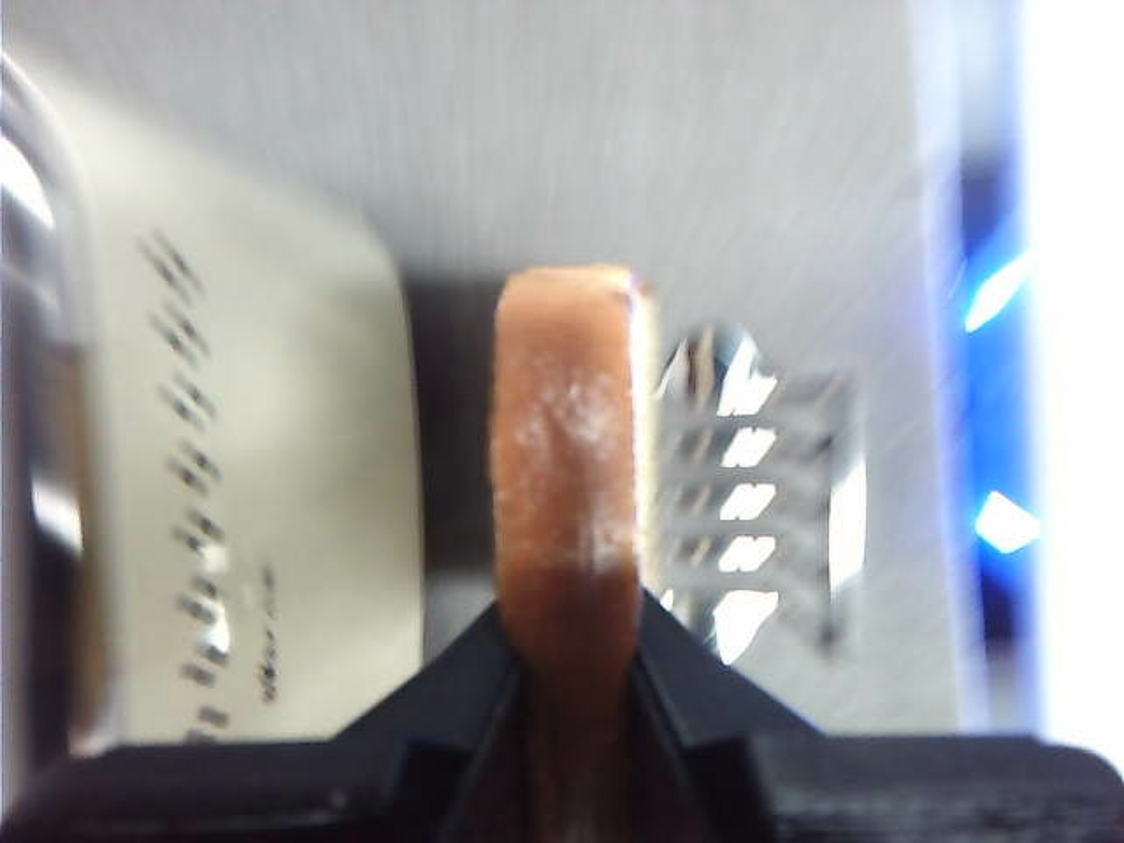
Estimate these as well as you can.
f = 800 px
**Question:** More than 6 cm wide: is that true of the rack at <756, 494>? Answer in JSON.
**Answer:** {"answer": true}

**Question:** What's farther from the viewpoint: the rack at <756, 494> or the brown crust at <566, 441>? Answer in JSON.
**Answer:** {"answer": "rack"}

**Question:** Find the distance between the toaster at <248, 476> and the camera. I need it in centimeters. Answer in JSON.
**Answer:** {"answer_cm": 18.7}

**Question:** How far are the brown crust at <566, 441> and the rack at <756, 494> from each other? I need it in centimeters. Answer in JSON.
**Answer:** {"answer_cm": 20.7}

